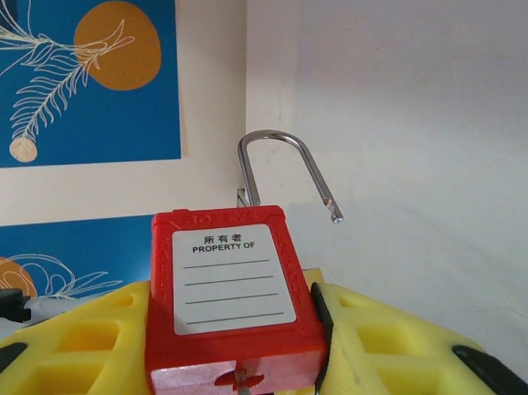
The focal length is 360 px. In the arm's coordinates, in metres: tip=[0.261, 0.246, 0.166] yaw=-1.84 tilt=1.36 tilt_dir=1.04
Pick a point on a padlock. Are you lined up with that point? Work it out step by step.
Padlock: pixel (234, 326)
Going straight down, the gripper lands: right of the image
Gap right in the image ≈ 0.017 m, ignoring height (the point only appears left of the landing spot because of the viewpoint)
Gap up in the image ≈ 0.006 m
Image right, in the arm's axes = (cos(yaw), sin(yaw)) = (cos(-1.84), sin(-1.84)) = (-0.266, -0.964)
Image up, in the arm's axes = (-sin(yaw), cos(yaw)) = (0.964, -0.266)
Move = gap right × image right + gap up × image up = 0.017 × (-0.266, -0.964) + 0.006 × (0.964, -0.266) = (0.001, -0.018) m
Goal = tip + move = (0.261, 0.246) + (0.001, -0.018) = (0.262, 0.228) m
Length of the move = √(0.001² + (-0.018)²) = 0.018 m
Lined up (within 0.02 m)? 0.018 < 0.02, so yes
